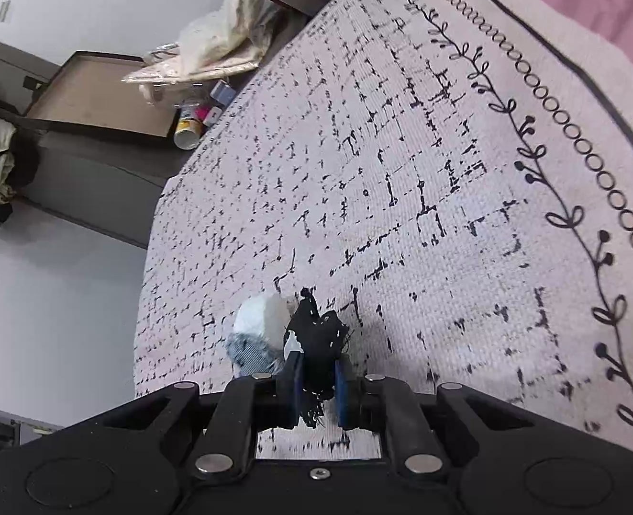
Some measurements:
Order pixel (213, 95) and pixel (519, 337) by distance to the camera: which is closest? Answer in a sentence.
Comparing pixel (213, 95) and pixel (519, 337), the smaller distance from the camera belongs to pixel (519, 337).
Order pixel (123, 87) and pixel (293, 449) by distance to the camera: which is closest? Answer in a sentence.
Comparing pixel (123, 87) and pixel (293, 449), the smaller distance from the camera belongs to pixel (293, 449).
Order pixel (103, 339) and pixel (304, 117) by distance to the camera: which is closest? Answer in a sentence.
Comparing pixel (103, 339) and pixel (304, 117), the smaller distance from the camera belongs to pixel (304, 117).
How far does pixel (398, 163) lie from the point of view of this shot, in inches? Answer in a sentence.
Pixel (398, 163) sits 8.4 inches from the camera.
Quick check: how far is pixel (398, 163) from pixel (519, 337), in inches? Answer in a sentence.
The straight-line distance between pixel (398, 163) and pixel (519, 337) is 5.0 inches.
